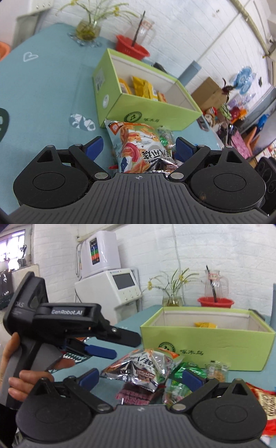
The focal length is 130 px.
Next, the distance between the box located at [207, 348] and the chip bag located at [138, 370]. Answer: 13.9 cm
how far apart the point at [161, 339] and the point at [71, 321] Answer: 18.0 cm
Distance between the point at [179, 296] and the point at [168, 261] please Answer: 24.3 cm
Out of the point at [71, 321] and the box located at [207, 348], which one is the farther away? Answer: the box located at [207, 348]
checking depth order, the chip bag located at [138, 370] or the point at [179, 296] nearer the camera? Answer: the chip bag located at [138, 370]
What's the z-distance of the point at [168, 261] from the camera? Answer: 64.8 cm
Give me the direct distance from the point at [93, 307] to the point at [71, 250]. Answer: 114.0 cm
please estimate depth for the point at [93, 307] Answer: 10.8 cm
